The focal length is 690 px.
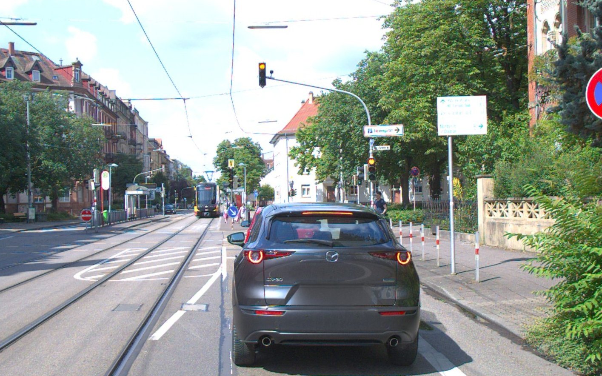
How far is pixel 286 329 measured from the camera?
19.5ft

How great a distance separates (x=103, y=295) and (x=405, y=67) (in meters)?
25.4

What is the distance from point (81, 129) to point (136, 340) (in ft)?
218

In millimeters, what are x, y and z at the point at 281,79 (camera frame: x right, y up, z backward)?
(-731, 3904, -26041)

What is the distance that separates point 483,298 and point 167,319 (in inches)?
211

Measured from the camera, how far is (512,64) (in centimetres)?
3576

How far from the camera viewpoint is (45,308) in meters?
10.2

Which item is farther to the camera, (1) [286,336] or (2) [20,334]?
(2) [20,334]

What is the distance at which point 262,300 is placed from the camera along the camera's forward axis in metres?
5.97

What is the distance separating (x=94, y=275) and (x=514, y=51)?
26.3 m

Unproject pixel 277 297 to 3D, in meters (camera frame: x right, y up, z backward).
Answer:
(-0.21, -0.92, -6.01)

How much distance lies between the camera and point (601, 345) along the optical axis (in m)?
6.15

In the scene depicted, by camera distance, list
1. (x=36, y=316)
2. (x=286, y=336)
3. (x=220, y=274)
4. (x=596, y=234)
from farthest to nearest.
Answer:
1. (x=220, y=274)
2. (x=36, y=316)
3. (x=596, y=234)
4. (x=286, y=336)

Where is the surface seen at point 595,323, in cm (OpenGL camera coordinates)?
(250, -110, -587)

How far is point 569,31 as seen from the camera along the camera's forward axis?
1220 centimetres

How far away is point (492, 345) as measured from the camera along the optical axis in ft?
25.4

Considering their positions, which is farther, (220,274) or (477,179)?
(477,179)

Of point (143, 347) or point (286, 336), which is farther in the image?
point (143, 347)

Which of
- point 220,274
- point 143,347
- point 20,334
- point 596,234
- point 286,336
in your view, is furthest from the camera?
point 220,274

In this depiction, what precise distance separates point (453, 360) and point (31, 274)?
37.8ft

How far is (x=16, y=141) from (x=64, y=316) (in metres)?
46.5

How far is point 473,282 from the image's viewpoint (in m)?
12.7

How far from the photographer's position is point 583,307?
6554 millimetres
